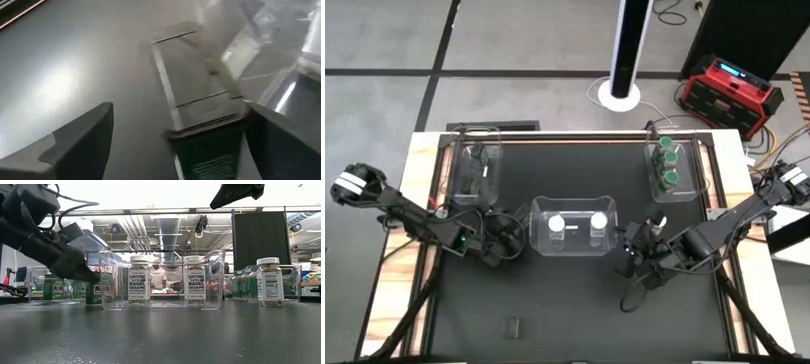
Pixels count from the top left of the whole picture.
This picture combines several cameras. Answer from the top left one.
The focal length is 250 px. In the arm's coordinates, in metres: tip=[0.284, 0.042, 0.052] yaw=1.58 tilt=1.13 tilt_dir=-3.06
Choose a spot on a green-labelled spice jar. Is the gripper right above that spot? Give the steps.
Green-labelled spice jar: pixel (207, 156)
Going straight down, the gripper lands at: (179, 112)
Offset right in the image ≈ 0.009 m
Offset up in the image ≈ -0.020 m
Image right, in the arm's axes = (cos(yaw), sin(yaw)) = (cos(1.58), sin(1.58)) = (-0.009, 1.000)
Image up, in the arm's axes = (-sin(yaw), cos(yaw)) = (-1.000, -0.009)
Move = offset right * image right + offset up * image up = 0.009 * (-0.009, 1.000) + (-0.020) * (-1.000, -0.009) = (0.020, 0.009) m
Goal = tip + move = (0.284, 0.042) + (0.020, 0.009) = (0.304, 0.051) m
Distance to move = sqrt(0.020^2 + 0.009^2) = 0.022 m
Lined up (within 0.02 m)? 0.022 >= 0.02, so no
